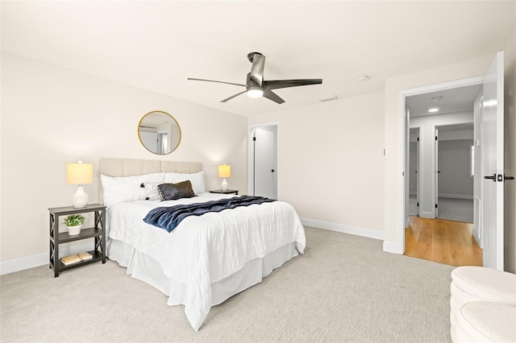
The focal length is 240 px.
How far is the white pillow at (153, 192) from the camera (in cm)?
350.2
